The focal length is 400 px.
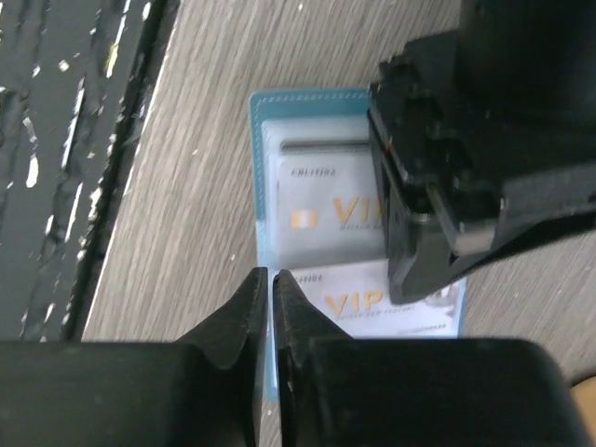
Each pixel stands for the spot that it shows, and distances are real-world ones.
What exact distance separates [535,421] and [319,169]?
0.458 feet

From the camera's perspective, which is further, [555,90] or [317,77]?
[317,77]

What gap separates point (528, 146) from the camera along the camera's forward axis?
100 millimetres

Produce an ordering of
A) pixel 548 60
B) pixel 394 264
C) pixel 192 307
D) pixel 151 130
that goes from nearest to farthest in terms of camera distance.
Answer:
pixel 548 60 < pixel 394 264 < pixel 151 130 < pixel 192 307

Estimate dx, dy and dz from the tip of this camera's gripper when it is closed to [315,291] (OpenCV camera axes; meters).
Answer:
(0.019, 0.011, 0.036)

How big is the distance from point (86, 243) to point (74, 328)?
46 mm

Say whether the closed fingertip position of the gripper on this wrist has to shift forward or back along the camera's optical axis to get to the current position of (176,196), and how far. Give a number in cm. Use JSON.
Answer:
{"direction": "forward", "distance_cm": 3.6}

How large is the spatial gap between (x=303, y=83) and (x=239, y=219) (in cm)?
6.8

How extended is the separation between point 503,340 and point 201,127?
0.164 meters

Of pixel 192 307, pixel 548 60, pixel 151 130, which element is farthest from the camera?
pixel 192 307

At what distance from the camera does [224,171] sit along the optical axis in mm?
184

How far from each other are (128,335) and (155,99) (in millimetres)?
117

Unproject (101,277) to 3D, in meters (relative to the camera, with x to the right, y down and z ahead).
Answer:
(-0.096, 0.027, 0.191)

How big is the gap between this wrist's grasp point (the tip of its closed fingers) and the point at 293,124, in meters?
0.062

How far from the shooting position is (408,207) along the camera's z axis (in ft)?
0.379

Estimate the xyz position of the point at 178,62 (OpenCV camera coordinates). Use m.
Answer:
(-0.052, -0.069, 0.171)

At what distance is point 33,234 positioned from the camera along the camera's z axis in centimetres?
18.2

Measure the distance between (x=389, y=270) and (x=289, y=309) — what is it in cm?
8.0

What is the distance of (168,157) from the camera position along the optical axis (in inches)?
7.10

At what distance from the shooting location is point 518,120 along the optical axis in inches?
4.09

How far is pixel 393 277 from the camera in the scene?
0.530ft

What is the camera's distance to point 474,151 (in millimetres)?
102

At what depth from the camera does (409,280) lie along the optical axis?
0.511 ft

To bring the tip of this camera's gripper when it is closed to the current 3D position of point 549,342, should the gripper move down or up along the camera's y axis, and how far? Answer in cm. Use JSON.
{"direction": "down", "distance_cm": 4.5}

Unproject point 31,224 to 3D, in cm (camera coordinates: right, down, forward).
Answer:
(-12.5, 0.1, 18.1)

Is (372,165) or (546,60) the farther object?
(372,165)

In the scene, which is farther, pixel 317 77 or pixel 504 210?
pixel 317 77
